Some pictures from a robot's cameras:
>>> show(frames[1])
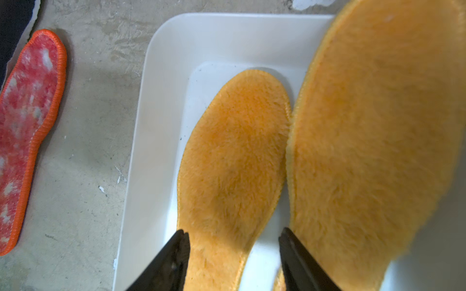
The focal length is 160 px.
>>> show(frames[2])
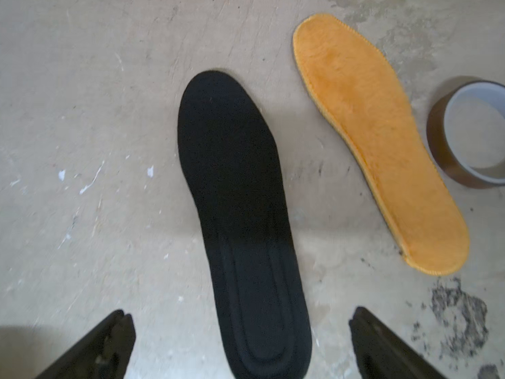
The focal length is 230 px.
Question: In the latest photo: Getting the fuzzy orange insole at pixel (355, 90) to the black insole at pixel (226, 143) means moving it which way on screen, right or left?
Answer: Left.

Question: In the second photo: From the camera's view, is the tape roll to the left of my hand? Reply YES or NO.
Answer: NO.

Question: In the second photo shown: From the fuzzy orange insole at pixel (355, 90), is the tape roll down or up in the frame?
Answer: Down.

